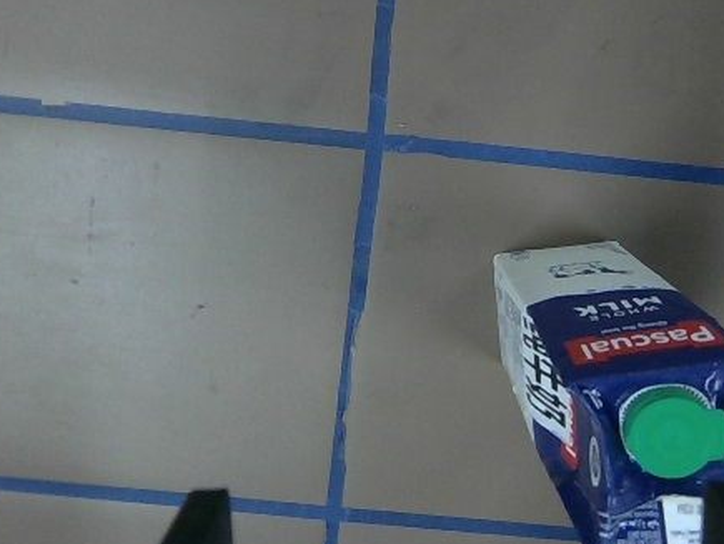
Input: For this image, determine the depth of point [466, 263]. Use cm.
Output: 45.5 cm
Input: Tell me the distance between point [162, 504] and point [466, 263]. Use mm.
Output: 244 mm
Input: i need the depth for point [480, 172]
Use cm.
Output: 44.0 cm
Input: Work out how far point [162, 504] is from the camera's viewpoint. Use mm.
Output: 503 mm
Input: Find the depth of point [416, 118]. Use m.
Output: 0.434 m
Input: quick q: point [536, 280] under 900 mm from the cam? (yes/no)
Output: yes
